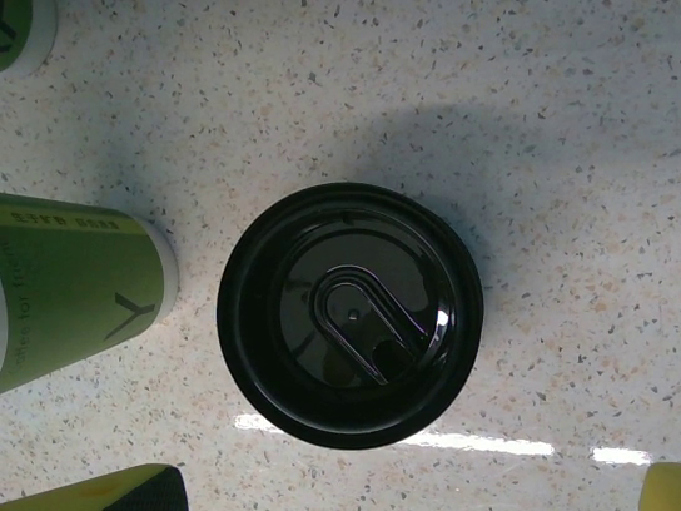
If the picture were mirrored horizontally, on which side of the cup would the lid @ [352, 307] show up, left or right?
left

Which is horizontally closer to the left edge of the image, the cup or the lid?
the cup

